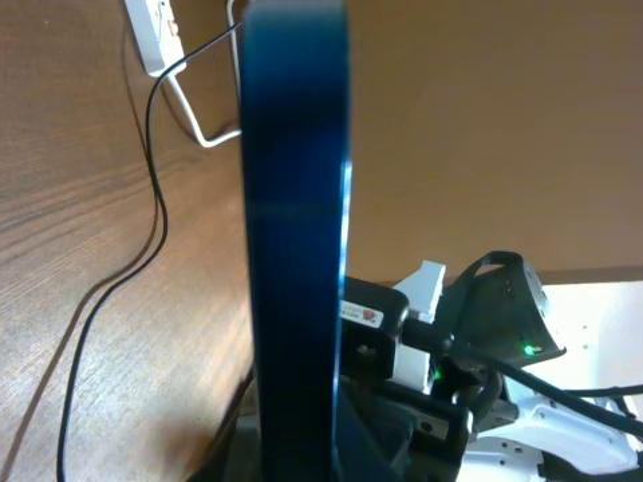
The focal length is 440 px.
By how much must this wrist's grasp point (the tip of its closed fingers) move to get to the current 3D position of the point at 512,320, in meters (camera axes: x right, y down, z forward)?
(0.116, 0.012, 0.161)

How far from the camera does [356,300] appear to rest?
19.0 centimetres

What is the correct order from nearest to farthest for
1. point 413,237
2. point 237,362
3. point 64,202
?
point 64,202
point 237,362
point 413,237

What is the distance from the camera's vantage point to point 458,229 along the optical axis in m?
0.923

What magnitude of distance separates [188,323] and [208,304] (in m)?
0.055

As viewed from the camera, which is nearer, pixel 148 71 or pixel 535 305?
pixel 535 305

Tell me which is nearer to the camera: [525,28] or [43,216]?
[43,216]

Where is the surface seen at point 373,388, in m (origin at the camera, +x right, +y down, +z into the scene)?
(0.026, 0.076, 0.226)

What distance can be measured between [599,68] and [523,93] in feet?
0.403

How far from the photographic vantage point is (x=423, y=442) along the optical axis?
224mm

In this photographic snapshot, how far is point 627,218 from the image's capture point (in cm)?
84.5

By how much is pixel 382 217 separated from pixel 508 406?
2.077ft

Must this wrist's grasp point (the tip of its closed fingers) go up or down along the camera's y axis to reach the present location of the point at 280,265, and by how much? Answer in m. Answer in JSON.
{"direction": "up", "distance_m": 0.031}

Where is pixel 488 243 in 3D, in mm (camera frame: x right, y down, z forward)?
(345, 4, 922)

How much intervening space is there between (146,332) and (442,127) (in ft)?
2.219

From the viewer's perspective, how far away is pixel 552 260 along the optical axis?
906mm

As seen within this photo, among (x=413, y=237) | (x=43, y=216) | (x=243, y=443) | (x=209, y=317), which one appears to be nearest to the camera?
(x=243, y=443)

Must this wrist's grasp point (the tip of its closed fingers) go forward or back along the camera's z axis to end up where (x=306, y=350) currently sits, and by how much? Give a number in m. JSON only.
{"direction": "back", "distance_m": 0.040}

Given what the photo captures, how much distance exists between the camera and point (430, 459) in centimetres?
22.7

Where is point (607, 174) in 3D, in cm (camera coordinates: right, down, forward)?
(52.9, -12.3, 82.8)

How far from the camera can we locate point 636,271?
2.861 feet

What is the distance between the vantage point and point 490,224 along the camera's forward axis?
90.6 cm

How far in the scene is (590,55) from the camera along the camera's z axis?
0.769 m

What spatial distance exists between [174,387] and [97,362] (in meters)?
0.122

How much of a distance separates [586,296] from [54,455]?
8.295 ft

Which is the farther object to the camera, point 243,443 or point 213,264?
point 213,264

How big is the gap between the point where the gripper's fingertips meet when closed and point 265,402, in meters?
0.039
